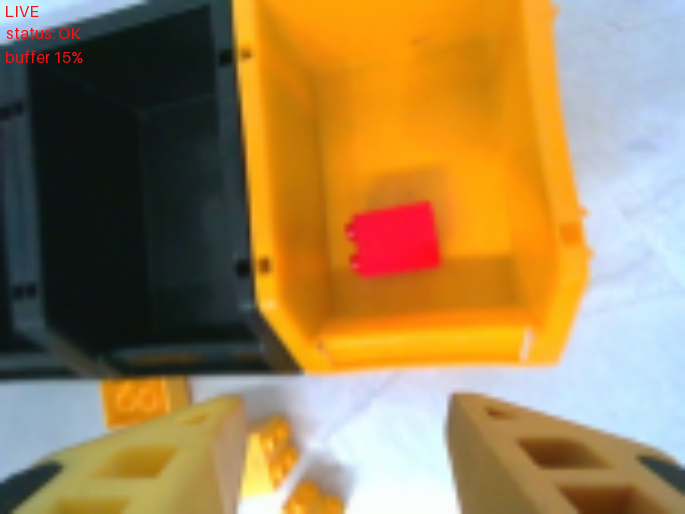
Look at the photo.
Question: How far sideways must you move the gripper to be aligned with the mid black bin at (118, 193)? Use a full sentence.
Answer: Measured left/right from the fingertips, the mid black bin at (118, 193) sits 13.4 centimeters left.

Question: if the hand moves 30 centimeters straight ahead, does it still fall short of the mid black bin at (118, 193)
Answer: no

